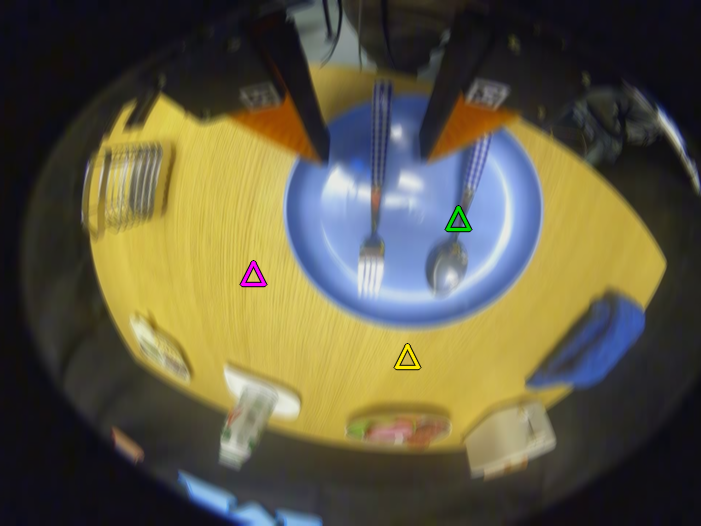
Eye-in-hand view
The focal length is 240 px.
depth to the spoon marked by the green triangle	16.7 cm
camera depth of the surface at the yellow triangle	26.0 cm
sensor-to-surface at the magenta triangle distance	23.5 cm
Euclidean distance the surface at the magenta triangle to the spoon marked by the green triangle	20.2 cm
